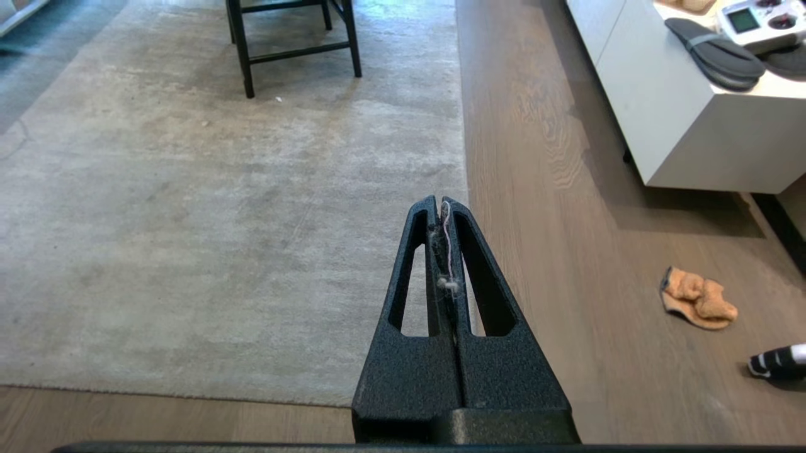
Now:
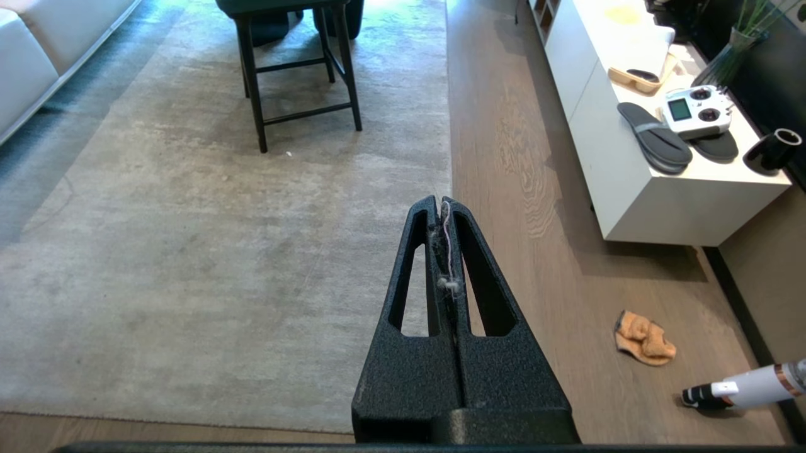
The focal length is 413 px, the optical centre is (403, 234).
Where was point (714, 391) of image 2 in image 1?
[795, 355]
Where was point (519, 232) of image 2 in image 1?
[542, 183]
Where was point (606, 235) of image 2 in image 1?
[647, 181]
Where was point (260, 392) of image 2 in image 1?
[236, 357]
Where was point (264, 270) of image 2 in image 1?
[246, 221]
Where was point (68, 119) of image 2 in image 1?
[29, 62]
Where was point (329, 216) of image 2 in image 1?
[324, 164]
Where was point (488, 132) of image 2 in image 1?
[504, 80]
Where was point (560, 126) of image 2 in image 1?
[583, 76]
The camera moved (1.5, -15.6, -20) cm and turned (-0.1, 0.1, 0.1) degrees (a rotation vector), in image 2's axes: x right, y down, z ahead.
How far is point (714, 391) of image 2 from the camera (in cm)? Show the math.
In image 1: (795, 355)
Lens distortion: small
With the camera's turn undone = (795, 355) rotated by (0.1, -0.1, -0.1) degrees = (794, 353)
Disparity in x = 794 - 714 = 80 px
Pixels from centre = 794 - 403 = 391 px
Depth = (focal length · move right - pixels from centre · move ahead) / disparity = (413 · 1.5 - 391 · (-20)) / 80 = (619.5 - (-7820)) / 80 = 8439.5 / 80 = 105.5 cm
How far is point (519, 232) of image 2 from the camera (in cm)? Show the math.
In image 1: (542, 183)
Lens distortion: small
With the camera's turn undone = (542, 183) rotated by (0.1, -0.1, -0.1) degrees = (541, 182)
Disparity in y = 182 - 232 = -50 px
Pixels from centre = 182 - 234 = -52 px
Depth = (focal length · move down - pixels from centre · move ahead) / disparity = (413 · (-15.6) - (-52) · (-20)) / (-50) = (-6442.8 - 1040) / (-50) = -7482.8 / (-50) = 149.7 cm
